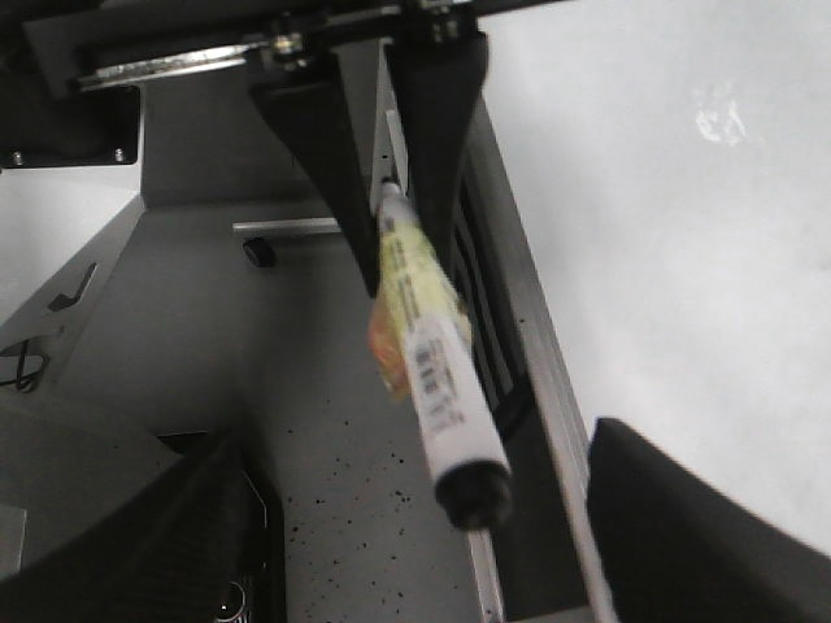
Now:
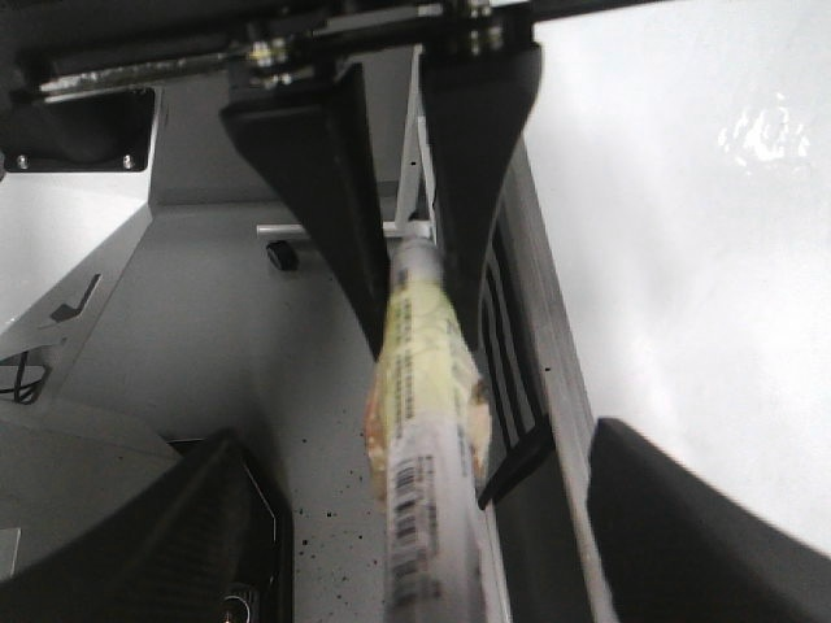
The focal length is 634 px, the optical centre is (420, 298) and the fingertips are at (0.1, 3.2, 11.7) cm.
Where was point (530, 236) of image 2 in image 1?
[500, 202]
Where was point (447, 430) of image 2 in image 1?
[447, 323]
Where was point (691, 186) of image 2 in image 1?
[639, 155]
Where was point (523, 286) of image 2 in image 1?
[496, 247]
